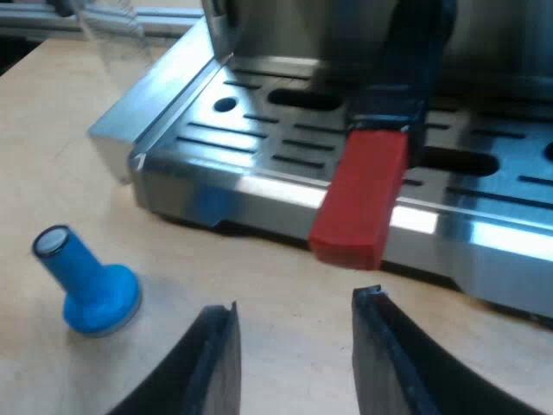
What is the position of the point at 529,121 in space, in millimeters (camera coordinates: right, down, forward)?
(138, -54, 300)

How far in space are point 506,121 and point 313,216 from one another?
123mm

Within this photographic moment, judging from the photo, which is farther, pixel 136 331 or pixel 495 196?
pixel 136 331

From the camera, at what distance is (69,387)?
32.0 centimetres

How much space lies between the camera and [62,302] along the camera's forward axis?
0.367m

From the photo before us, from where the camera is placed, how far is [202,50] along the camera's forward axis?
452 mm

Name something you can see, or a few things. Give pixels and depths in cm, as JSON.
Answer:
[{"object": "slotted metal drip tray", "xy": [259, 147], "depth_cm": 34.0}, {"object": "blue tamper", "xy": [86, 285], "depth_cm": 32.2}]

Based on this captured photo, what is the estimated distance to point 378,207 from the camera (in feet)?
0.520

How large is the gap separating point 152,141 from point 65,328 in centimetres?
13.9

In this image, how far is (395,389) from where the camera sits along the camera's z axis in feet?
0.295

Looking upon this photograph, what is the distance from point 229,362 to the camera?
115 millimetres

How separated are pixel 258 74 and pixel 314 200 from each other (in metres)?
0.139

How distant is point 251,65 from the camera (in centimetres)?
40.7

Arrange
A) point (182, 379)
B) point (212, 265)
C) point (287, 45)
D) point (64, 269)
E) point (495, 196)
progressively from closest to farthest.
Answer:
1. point (182, 379)
2. point (495, 196)
3. point (64, 269)
4. point (212, 265)
5. point (287, 45)

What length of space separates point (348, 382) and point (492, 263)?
0.318 ft

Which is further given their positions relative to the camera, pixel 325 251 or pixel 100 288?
pixel 100 288

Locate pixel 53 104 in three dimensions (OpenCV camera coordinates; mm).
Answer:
(-241, -118, 555)

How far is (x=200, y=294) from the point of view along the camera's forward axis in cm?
34.5
